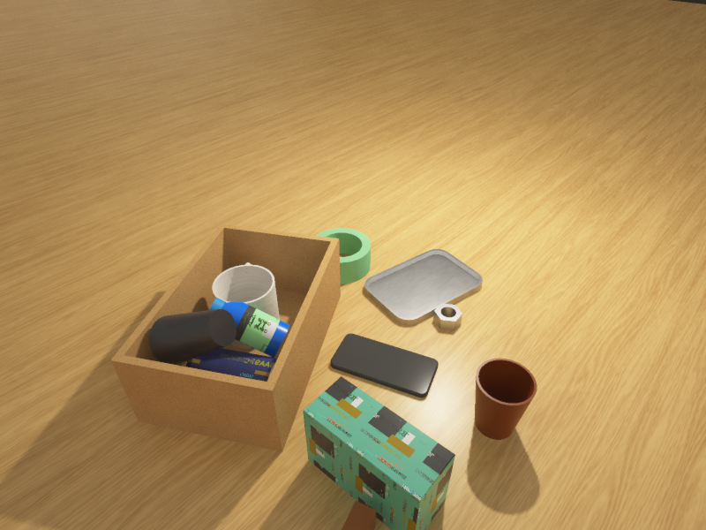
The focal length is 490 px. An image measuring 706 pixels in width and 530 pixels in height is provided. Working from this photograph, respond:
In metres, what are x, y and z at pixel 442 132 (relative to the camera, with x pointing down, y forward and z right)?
(-0.375, 1.396, 0.255)

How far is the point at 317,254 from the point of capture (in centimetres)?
78.5

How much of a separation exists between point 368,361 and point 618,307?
437 millimetres

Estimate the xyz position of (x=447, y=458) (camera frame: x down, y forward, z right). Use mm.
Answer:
(195, 496, 96)

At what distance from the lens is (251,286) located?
784 mm

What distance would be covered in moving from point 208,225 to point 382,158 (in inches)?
19.28

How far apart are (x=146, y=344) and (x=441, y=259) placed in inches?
20.96

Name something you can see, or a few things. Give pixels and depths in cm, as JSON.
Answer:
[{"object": "box", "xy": [378, 457], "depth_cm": 49.7}, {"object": "nut", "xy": [447, 321], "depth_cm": 76.6}, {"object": "cup", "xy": [191, 335], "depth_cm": 58.1}, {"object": "phone", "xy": [385, 365], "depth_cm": 71.0}]

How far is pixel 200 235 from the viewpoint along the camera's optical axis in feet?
3.252

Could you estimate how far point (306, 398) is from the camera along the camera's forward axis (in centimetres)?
67.4

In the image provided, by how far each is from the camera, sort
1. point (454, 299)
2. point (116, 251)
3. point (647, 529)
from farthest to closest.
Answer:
point (116, 251), point (454, 299), point (647, 529)

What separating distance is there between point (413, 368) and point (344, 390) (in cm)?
17.3

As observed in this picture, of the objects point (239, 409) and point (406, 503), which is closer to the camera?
point (406, 503)

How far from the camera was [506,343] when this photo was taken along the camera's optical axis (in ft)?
2.476

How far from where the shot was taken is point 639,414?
2.139ft

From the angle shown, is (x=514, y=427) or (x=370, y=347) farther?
(x=370, y=347)

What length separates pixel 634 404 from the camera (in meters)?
0.665

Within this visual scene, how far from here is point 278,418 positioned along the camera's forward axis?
57.4cm
